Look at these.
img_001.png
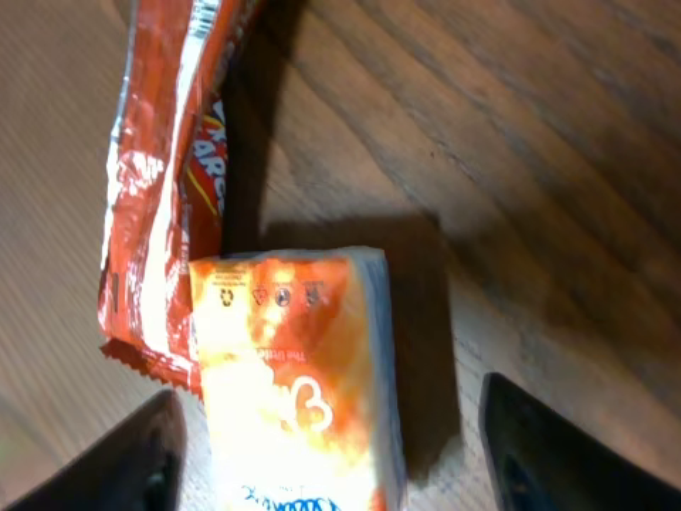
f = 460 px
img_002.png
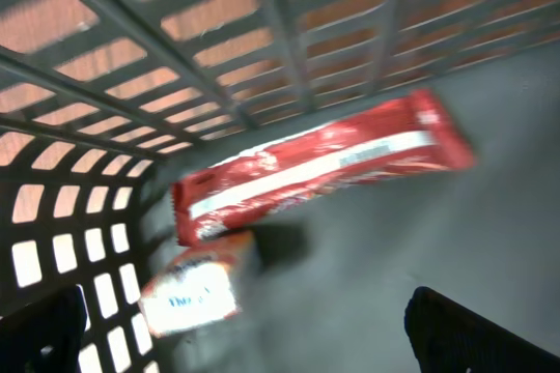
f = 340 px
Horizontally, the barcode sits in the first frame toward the left.
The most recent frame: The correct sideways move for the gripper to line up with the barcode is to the right.
